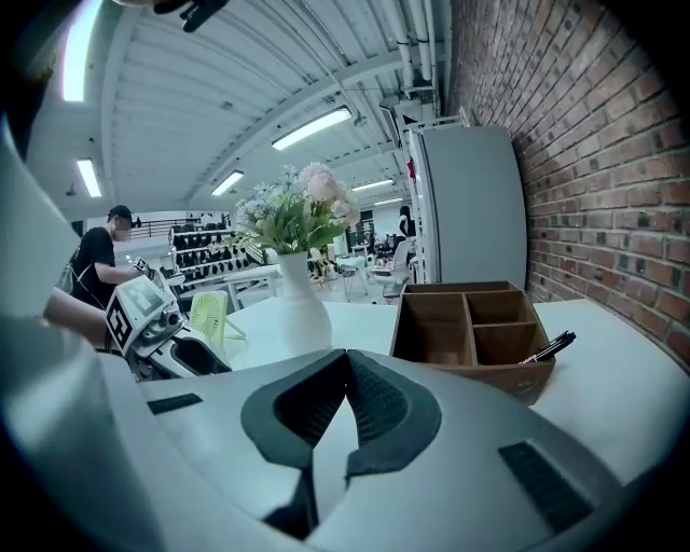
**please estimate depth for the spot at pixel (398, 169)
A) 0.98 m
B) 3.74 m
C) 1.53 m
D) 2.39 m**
B)

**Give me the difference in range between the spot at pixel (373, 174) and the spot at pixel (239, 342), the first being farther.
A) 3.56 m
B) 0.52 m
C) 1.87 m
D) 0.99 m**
A)

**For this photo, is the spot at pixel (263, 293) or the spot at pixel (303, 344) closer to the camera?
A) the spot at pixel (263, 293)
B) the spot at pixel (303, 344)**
B)

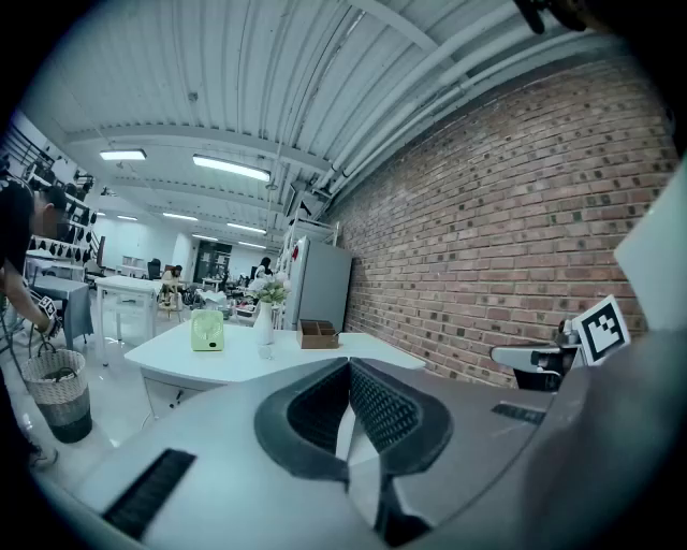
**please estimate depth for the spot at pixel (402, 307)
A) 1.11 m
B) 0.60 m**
A)

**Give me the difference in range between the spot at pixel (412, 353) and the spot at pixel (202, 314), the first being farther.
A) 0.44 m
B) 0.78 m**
A)

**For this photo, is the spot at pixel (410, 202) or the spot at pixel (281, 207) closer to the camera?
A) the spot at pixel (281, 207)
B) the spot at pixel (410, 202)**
B)

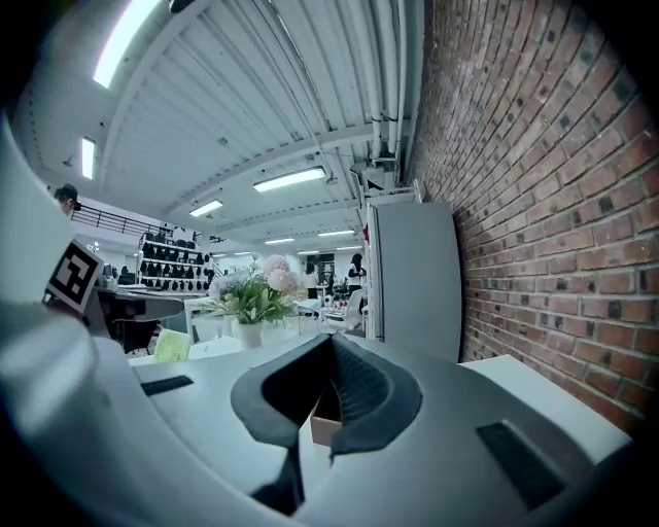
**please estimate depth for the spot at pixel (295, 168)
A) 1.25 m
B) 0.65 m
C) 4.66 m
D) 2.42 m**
D)

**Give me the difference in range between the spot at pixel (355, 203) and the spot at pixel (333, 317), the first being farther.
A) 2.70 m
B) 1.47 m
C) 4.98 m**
B)

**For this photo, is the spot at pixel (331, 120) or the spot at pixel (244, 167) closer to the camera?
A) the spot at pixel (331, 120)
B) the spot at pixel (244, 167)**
A)

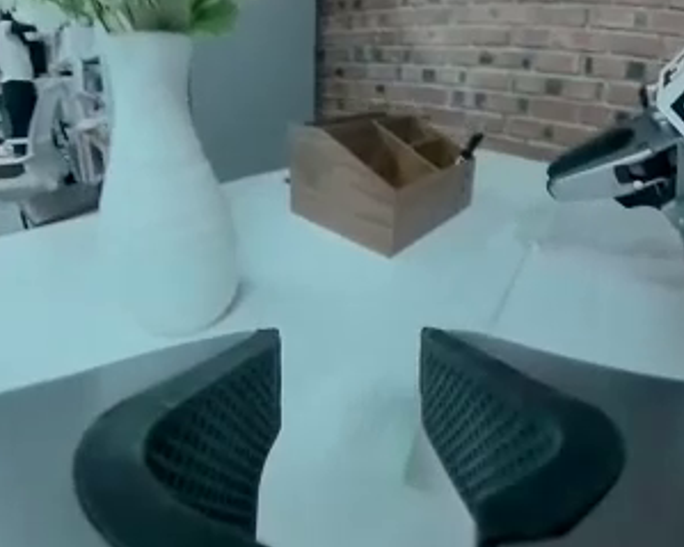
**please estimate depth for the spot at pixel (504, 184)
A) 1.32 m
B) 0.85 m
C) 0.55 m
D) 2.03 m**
C)

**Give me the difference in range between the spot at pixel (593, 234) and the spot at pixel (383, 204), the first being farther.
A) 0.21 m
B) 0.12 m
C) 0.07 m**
C)

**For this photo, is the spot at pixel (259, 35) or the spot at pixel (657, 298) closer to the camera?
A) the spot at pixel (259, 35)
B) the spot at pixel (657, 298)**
B)

